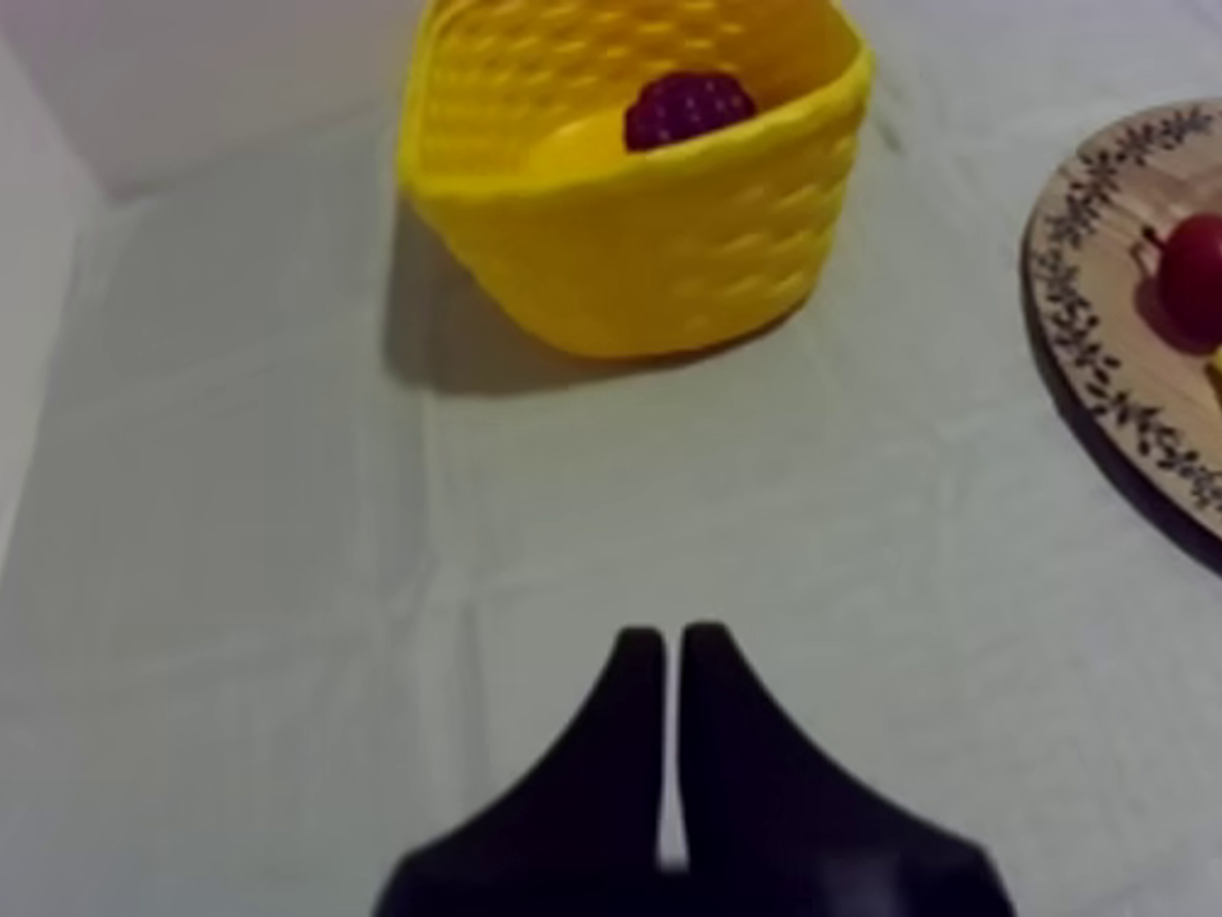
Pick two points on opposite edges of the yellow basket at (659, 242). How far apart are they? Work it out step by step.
Actual size ≈ 17.3 cm
Edges: (398, 180), (845, 180)
Size in the image = 845 − 398 = 447 px
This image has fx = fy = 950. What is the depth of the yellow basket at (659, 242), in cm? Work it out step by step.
Depth = focal length × actual size / size in the image = 950 × 17.3 / 447 = 36.8 cm
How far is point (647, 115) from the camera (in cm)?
43.8
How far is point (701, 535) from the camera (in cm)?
35.4
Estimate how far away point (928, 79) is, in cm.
50.3
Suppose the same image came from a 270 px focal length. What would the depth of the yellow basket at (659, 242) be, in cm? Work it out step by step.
Depth = focal length × actual size / size in the image = 270 × 17.3 / 447 = 10.4 cm
